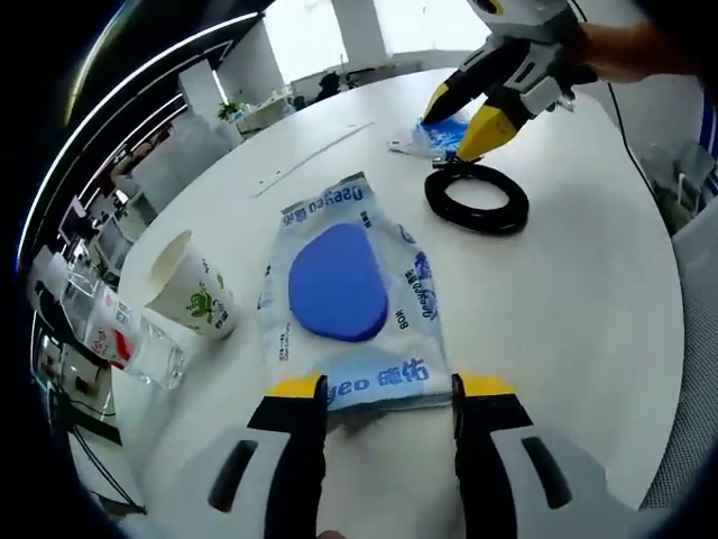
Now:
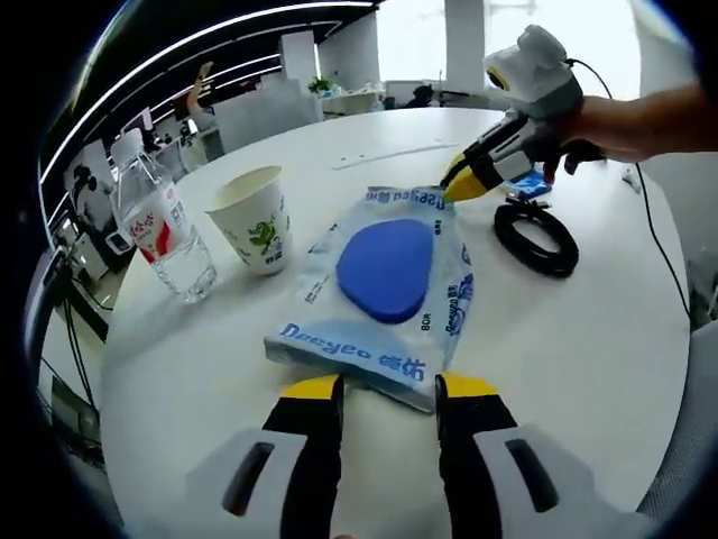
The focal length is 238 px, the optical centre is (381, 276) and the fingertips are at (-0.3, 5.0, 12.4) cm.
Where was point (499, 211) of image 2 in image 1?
[429, 182]
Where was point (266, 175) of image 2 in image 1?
[180, 246]
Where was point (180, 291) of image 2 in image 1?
[159, 381]
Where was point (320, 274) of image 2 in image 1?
[279, 325]
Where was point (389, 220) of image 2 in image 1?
[317, 236]
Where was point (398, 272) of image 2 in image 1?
[351, 284]
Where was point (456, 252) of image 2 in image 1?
[394, 236]
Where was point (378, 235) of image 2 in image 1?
[313, 256]
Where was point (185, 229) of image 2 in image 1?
[135, 327]
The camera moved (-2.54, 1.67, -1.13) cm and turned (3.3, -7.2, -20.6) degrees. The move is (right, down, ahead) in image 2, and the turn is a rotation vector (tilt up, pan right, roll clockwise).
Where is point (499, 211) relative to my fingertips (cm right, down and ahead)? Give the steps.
Match in image 1: (429, 182)
Lens distortion: too large to triangulate
Depth by eye ≈ 22.7 cm
Right of the camera ≈ 12.7 cm
Down from the camera ≈ -7.0 cm
From the fingertips = (right, down, depth) − fingertips = (12.7, -7.0, 22.7) − (-0.3, 5.0, 12.4) = (13.0, -12.0, 10.3) cm
Between the fingers? no
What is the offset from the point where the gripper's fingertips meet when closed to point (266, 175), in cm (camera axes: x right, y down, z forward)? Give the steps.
Match in image 1: (180, 246)
Lens distortion: too large to triangulate
Depth by eye ≈ 18.6 cm
Right of the camera ≈ -10.6 cm
Down from the camera ≈ -9.3 cm
From the fingertips = (right, down, depth) − fingertips = (-10.6, -9.3, 18.6) − (-0.3, 5.0, 12.4) = (-10.3, -14.3, 6.2) cm
Between the fingers? no
